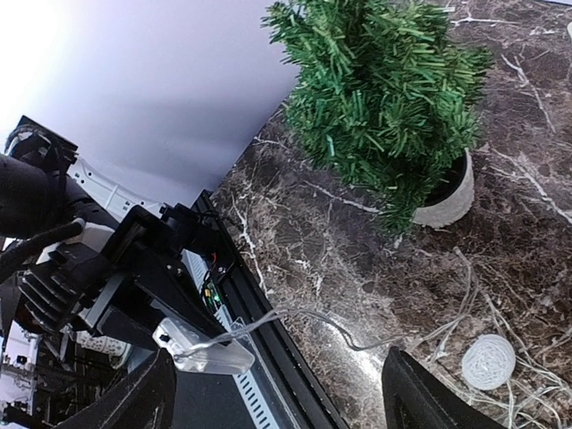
Measuring sideways from the white yarn ball light, which edge of the frame, left or right, could a ruler reach in the shortest distance?
Answer:
Right.
Swinging the camera to the left, is the round white pot @ [440, 214] lost from view earlier or later than the middle of the current shot?
Answer:
Earlier.
